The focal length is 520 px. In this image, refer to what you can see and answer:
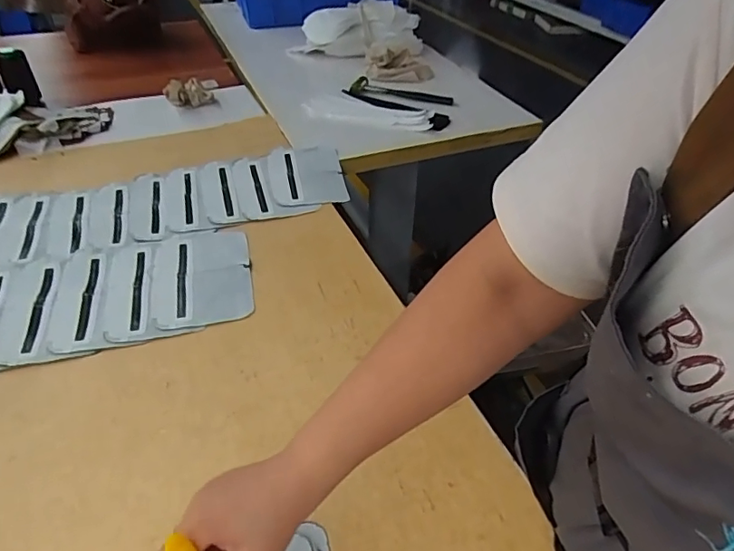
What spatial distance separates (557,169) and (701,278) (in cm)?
10.2

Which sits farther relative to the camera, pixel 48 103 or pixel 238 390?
pixel 48 103

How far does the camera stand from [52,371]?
0.60 m

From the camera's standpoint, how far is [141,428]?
550 millimetres

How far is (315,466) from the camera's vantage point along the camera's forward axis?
35.4 centimetres

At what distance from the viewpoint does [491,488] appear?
0.49m

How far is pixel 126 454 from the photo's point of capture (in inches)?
20.85

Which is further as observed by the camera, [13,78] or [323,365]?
[13,78]

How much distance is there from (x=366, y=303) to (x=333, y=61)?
86.5cm

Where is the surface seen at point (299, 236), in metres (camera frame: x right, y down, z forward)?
(-0.104, -0.061, 0.801)

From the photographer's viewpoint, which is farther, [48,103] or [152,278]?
[48,103]

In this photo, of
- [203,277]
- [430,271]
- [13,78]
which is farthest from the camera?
[430,271]

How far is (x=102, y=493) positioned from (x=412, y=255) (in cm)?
105.0

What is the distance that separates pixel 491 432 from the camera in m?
0.54

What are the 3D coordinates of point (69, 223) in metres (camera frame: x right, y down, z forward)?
(-0.456, -0.080, 0.800)

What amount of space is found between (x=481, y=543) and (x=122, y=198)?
73.2 cm

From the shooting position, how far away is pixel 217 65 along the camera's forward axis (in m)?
1.27

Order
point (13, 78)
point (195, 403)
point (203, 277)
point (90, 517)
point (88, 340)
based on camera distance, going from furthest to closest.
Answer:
point (13, 78), point (203, 277), point (88, 340), point (195, 403), point (90, 517)

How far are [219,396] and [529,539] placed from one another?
344 mm

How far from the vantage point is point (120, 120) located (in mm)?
1058

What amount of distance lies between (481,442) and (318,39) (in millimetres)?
1100

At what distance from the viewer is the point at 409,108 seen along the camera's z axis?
1094 millimetres

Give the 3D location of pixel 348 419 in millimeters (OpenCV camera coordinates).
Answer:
(-13, 99, 358)
